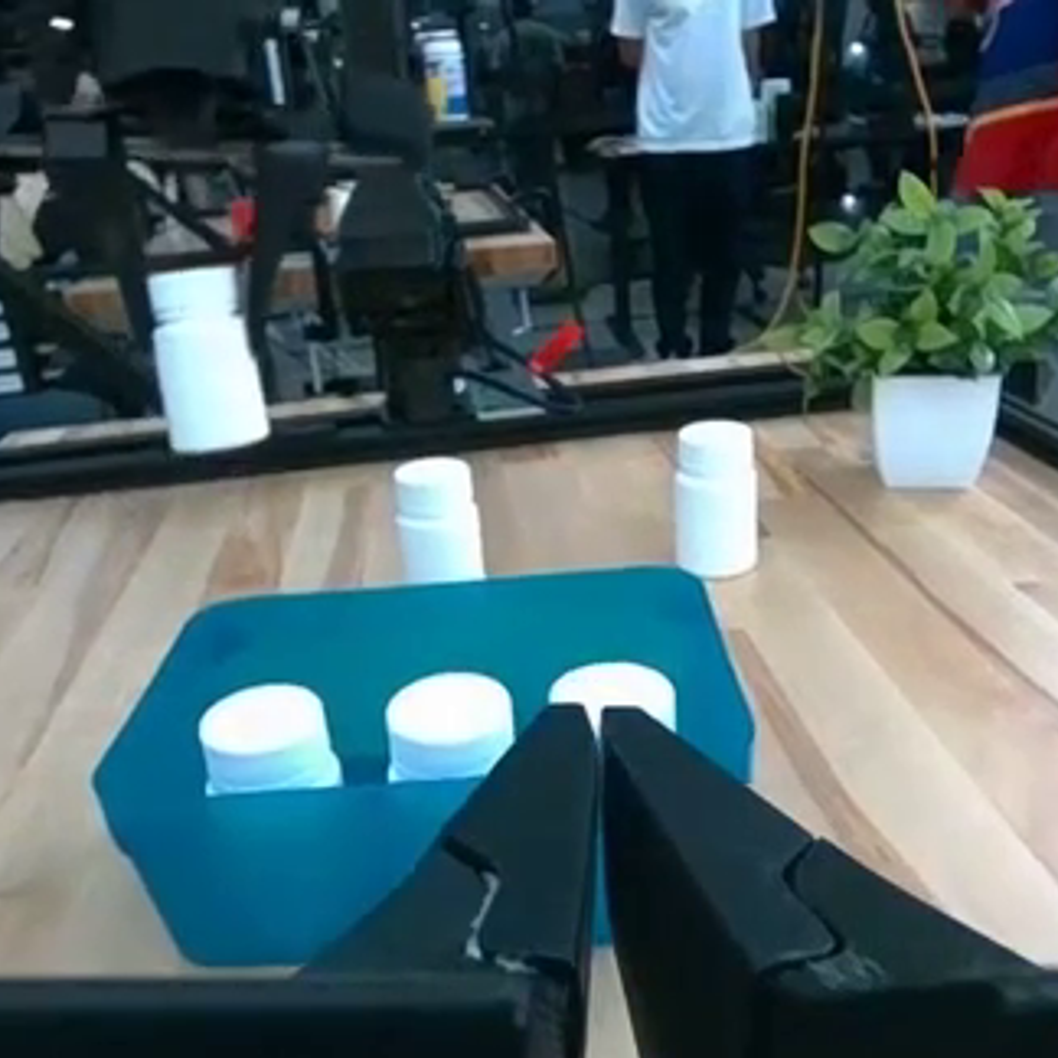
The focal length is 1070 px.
Suppose I mirror this picture across its vertical axis. Would the potted plant then appear on the left or right? Answer in JSON.
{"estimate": "left"}
If the robot kept only the right half of the image, would the white pot at (935,409) still be visible? Answer in JSON.
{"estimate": "yes"}
